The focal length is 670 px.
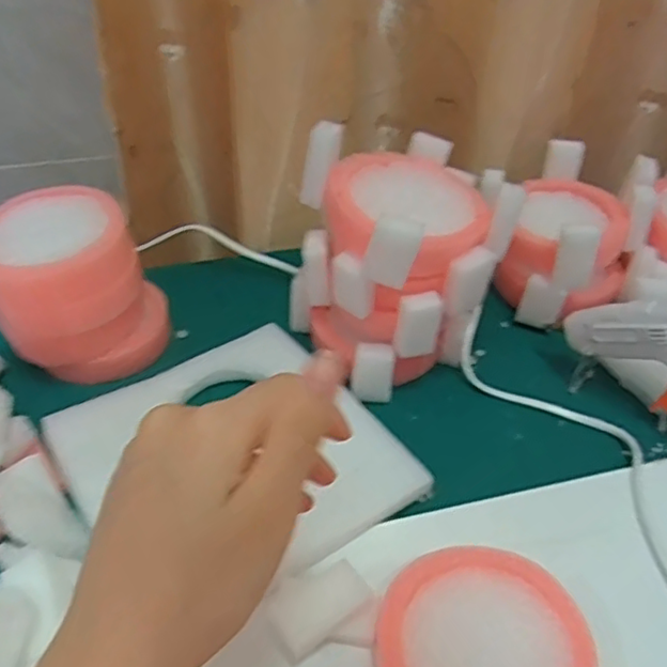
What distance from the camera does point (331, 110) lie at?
535mm

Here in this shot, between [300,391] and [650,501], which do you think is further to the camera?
[650,501]

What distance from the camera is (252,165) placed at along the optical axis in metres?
0.559

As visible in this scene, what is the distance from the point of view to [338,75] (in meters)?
0.519

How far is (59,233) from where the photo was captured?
425mm

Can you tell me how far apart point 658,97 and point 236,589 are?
0.730m

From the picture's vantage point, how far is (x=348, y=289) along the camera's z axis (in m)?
0.421

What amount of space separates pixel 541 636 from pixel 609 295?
32.1 cm

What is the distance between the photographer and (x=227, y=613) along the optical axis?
18.5 cm

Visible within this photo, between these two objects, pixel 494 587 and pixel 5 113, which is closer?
pixel 494 587

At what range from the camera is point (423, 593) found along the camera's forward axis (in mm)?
330

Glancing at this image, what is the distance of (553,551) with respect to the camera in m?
0.372

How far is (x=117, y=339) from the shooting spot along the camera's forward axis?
469 millimetres

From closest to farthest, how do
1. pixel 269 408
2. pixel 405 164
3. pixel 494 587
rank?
1. pixel 269 408
2. pixel 494 587
3. pixel 405 164

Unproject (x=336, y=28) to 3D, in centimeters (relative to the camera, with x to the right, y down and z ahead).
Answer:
(0.2, -22.5, 49.1)

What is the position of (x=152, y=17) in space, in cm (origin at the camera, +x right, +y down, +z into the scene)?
(-15.1, -26.4, 55.7)

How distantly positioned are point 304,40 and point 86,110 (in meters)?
0.248

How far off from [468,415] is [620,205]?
0.217 metres

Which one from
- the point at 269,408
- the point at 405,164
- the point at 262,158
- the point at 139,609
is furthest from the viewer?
the point at 262,158

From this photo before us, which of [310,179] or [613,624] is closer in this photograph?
[613,624]

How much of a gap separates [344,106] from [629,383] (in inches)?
12.04

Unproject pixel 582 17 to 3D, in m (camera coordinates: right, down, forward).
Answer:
(0.204, -0.260, 0.549)

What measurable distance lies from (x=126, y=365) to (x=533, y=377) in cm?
29.5
